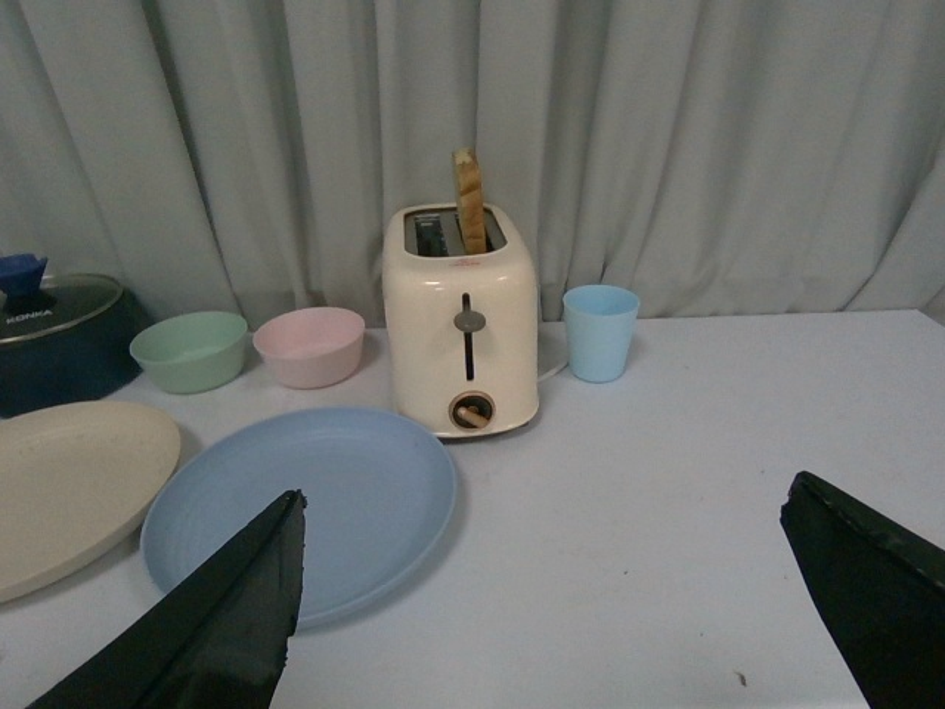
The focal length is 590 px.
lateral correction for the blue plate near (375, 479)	Left
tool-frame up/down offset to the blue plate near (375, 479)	Down by 26 cm
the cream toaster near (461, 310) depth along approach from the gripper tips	35 cm
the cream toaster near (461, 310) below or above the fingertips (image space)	Above
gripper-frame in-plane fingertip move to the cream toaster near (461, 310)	Left by 2 cm / down by 13 cm
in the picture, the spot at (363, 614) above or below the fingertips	Below
